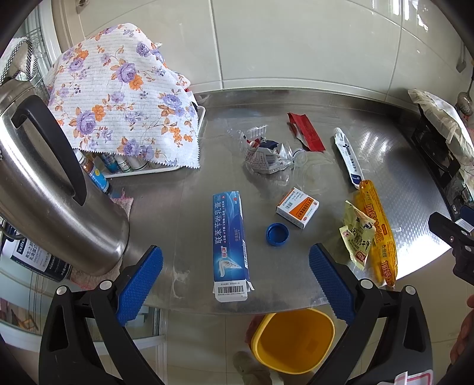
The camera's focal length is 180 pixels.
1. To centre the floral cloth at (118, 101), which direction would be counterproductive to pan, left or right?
right
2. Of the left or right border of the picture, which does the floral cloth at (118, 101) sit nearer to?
left
